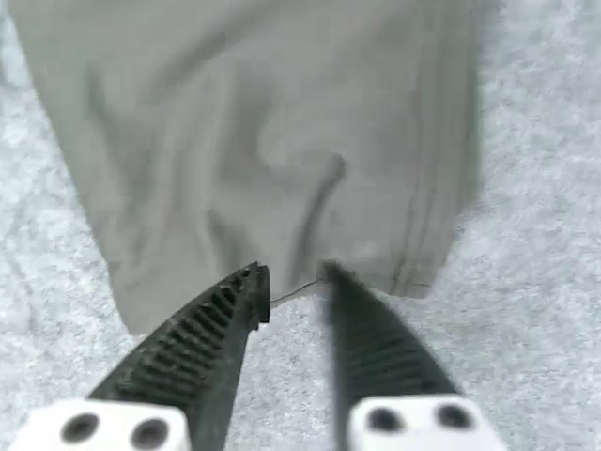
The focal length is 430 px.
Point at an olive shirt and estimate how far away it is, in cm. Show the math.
Pixel: (263, 141)
Opposite edges: (69, 167), (476, 167)
Size in the image = 476 - 69 = 407 px
True size ≈ 19.2 cm
Depth = focal length × true size / size in the image = 430 × 19.2 / 407 = 20.3 cm
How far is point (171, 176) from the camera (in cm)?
19.9
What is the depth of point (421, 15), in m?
0.185
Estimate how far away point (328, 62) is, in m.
0.189
